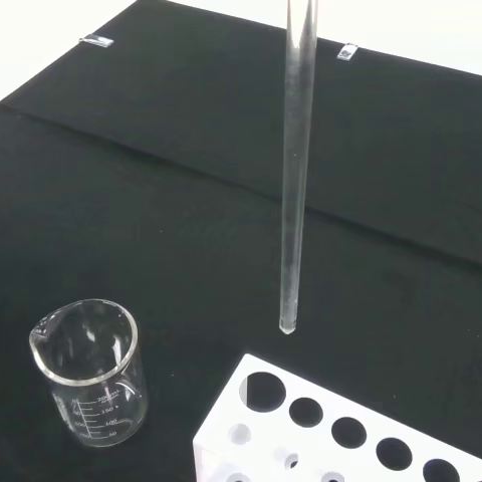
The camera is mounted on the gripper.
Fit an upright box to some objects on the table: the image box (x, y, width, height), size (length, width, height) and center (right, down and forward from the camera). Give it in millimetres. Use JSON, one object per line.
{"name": "glass beaker", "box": [29, 299, 119, 148], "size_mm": [70, 66, 98], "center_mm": [-105, 100, 451]}

